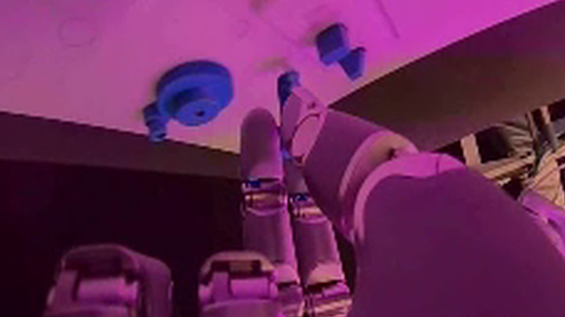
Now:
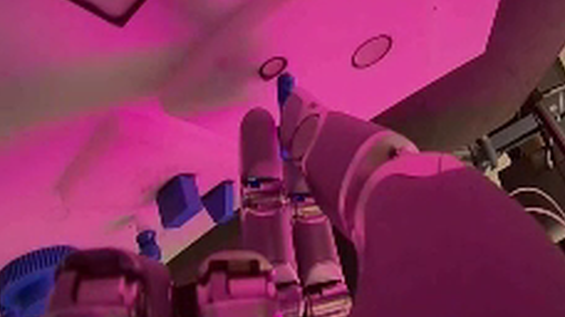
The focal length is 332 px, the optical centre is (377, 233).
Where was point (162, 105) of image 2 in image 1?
out of view
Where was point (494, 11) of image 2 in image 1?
out of view
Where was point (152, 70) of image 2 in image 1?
out of view
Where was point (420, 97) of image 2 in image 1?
[507, 29]
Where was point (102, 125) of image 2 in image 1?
out of view
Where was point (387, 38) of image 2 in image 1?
out of view
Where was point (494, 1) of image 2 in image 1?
out of view
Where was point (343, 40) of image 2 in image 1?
out of view
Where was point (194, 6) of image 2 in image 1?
out of view
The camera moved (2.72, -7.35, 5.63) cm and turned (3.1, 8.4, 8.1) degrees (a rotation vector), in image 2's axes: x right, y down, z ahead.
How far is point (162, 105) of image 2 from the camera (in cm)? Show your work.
Same point in image 1: out of view, so can't triangulate
Estimated depth ≈ 10.8 cm
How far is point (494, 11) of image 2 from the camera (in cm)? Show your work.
Same point in image 1: out of view, so can't triangulate
Estimated depth ≈ 18.5 cm
